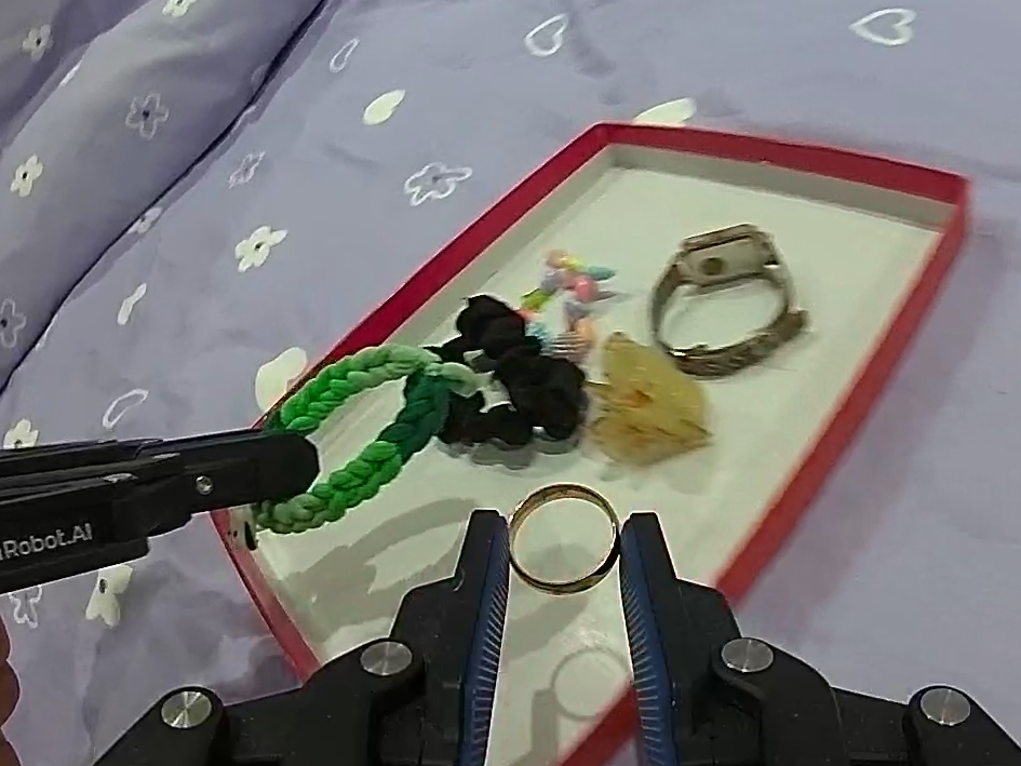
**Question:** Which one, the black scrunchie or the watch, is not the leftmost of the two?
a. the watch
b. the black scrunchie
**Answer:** a.

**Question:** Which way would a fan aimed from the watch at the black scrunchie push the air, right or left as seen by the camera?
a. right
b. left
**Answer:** b.

